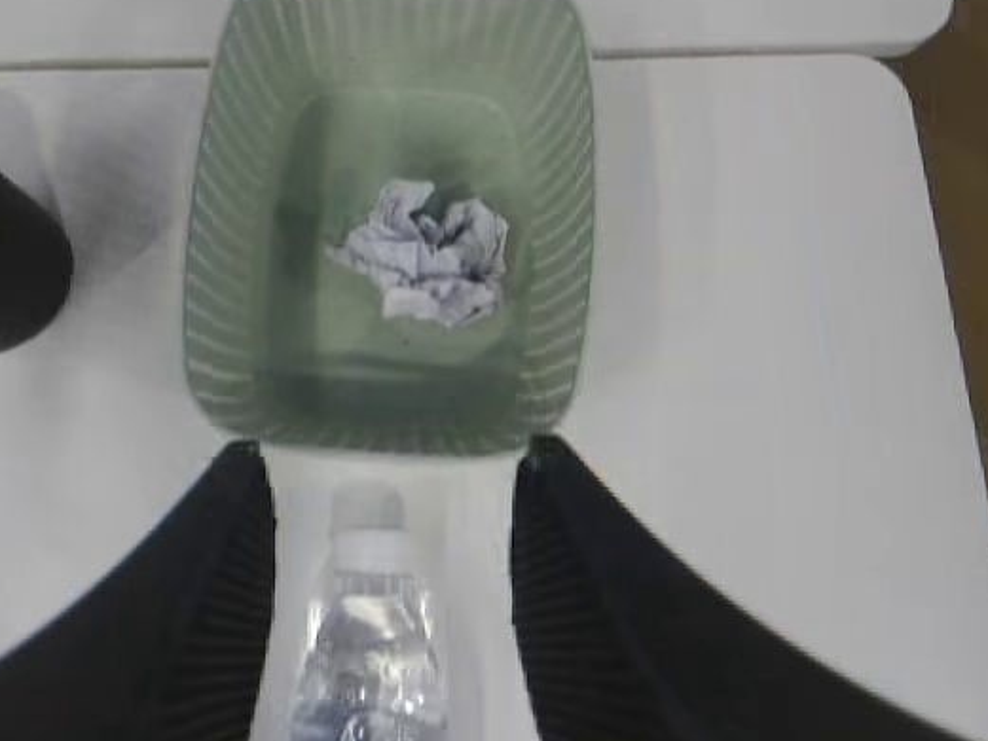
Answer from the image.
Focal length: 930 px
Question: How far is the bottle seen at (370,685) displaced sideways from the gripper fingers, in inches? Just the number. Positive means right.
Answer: -0.2

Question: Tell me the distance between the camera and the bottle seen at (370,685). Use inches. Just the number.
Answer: 13.6

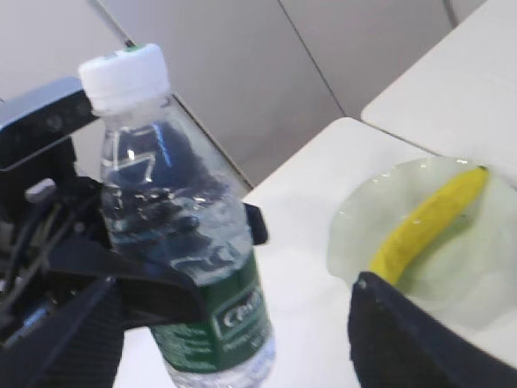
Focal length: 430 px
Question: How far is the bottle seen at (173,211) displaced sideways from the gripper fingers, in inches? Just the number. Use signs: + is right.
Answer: -0.9

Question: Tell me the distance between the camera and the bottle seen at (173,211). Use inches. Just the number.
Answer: 6.9

